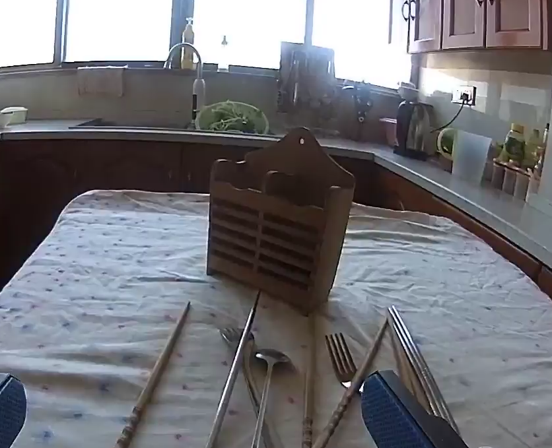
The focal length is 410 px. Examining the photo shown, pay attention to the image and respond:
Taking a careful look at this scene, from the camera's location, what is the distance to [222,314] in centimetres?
40.1

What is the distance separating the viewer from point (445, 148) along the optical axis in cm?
127.8

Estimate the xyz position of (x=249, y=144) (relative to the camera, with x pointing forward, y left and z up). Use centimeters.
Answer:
(142.2, 8.9, 28.2)

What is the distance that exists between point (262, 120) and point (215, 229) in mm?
1279

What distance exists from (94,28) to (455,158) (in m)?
1.842

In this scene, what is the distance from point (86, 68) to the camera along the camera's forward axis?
5.607 ft

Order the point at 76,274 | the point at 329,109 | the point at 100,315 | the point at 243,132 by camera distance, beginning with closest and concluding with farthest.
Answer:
the point at 100,315
the point at 76,274
the point at 243,132
the point at 329,109

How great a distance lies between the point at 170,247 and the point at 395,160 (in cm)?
108.4

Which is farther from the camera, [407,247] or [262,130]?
[262,130]

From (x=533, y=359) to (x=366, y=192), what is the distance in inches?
46.48

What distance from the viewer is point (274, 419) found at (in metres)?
0.274

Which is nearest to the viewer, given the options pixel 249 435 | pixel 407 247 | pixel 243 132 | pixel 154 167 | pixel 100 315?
pixel 249 435

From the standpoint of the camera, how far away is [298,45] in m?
1.764

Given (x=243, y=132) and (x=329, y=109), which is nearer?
(x=243, y=132)

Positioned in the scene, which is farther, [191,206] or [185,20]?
[185,20]

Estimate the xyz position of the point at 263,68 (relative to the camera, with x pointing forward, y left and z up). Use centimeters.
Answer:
(194.4, 3.6, 77.5)

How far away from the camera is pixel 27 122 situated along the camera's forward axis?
1579 mm

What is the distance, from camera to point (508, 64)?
4.264 ft

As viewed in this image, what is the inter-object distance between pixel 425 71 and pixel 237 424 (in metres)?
2.272

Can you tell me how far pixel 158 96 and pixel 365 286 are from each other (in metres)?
1.614

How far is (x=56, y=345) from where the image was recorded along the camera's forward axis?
30.3 cm

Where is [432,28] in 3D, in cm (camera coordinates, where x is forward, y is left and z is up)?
(150.9, -69.9, 82.4)

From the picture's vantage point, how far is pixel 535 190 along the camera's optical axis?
3.459 ft
